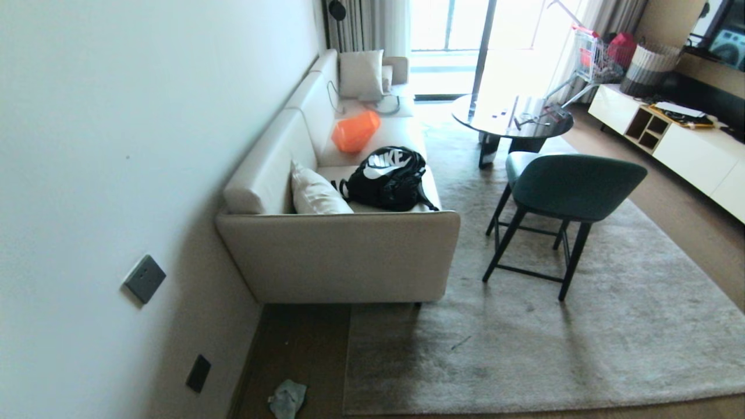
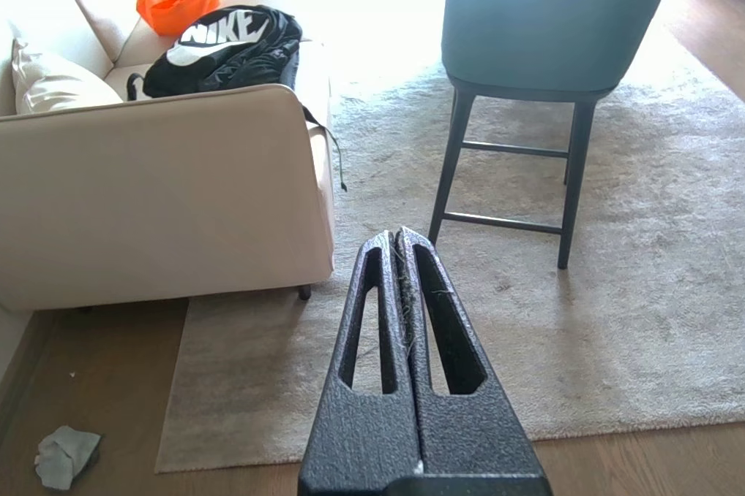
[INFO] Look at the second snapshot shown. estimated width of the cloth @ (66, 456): 11.6 cm
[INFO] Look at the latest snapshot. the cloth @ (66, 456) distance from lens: 104.8 cm
